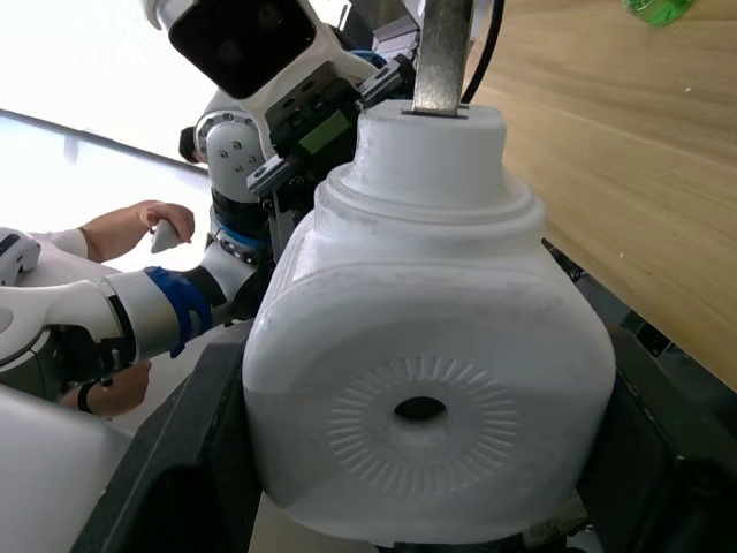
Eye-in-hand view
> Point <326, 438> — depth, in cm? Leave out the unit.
7.2
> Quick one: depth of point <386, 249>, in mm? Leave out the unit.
64
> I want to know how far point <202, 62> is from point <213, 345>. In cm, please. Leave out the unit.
13.4
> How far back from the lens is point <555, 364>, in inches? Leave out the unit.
2.5
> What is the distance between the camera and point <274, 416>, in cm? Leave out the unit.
6.9
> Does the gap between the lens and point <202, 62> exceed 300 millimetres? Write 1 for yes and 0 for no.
0
